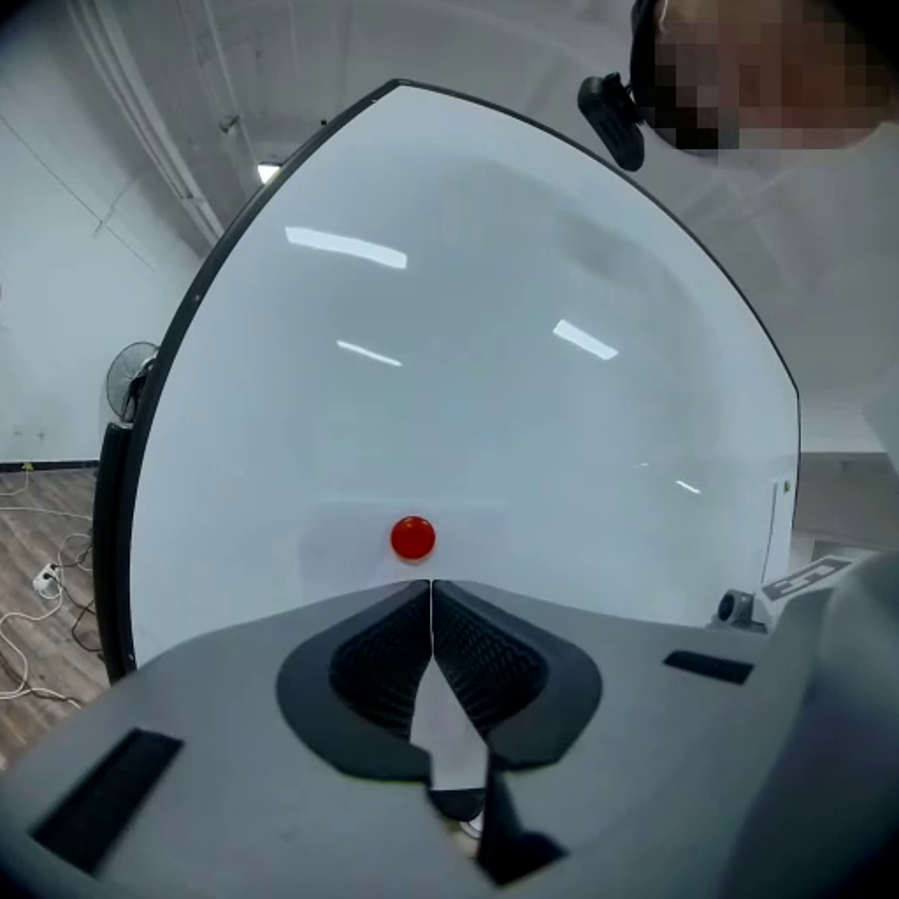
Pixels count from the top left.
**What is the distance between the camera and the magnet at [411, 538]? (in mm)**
176 millimetres.

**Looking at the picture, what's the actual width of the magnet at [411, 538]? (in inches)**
1.2 inches.

